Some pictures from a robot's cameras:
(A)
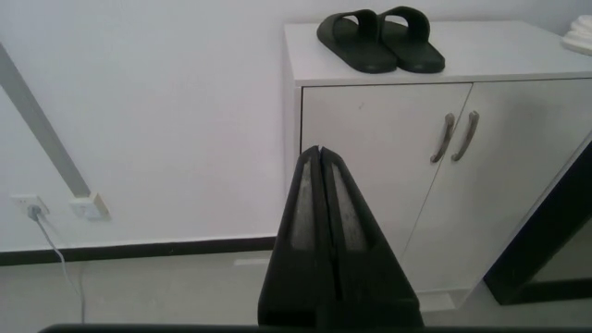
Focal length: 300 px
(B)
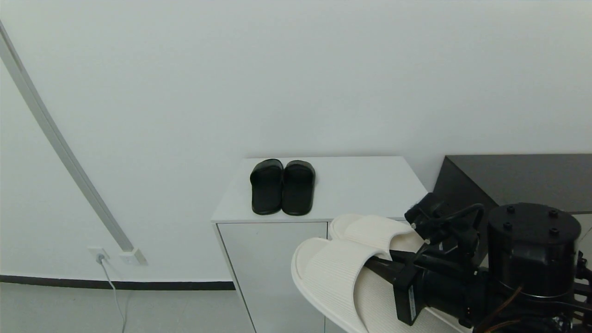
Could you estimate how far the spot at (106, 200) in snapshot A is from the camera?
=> roughly 30.9 inches
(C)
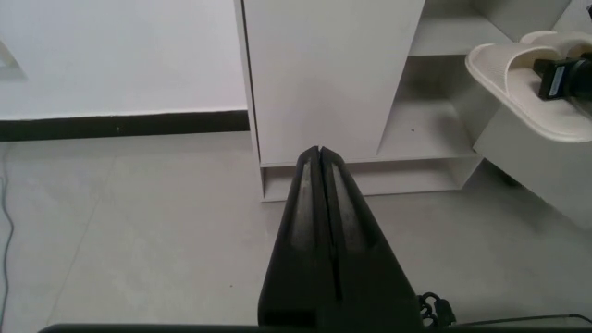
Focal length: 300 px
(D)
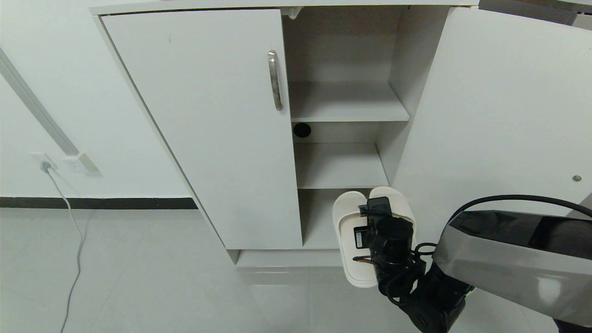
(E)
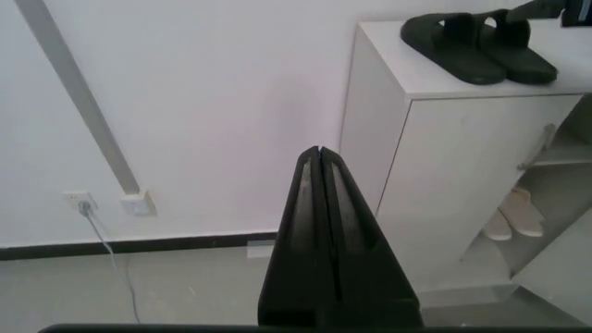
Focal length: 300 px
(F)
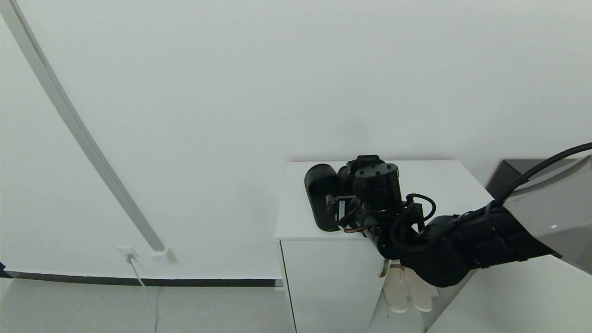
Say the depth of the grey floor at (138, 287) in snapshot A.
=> roughly 34.3 inches
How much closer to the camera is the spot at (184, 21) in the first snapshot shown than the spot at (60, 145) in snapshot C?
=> 7.6 inches
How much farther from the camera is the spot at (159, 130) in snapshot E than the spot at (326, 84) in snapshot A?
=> 10.8 inches
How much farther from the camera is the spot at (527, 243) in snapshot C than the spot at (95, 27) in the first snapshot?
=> 3.4 inches
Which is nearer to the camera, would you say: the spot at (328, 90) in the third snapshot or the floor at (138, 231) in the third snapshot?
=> the spot at (328, 90) in the third snapshot
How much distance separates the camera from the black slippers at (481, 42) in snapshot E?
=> roughly 16.2 inches
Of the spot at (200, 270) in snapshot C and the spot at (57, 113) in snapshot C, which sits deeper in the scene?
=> the spot at (57, 113) in snapshot C
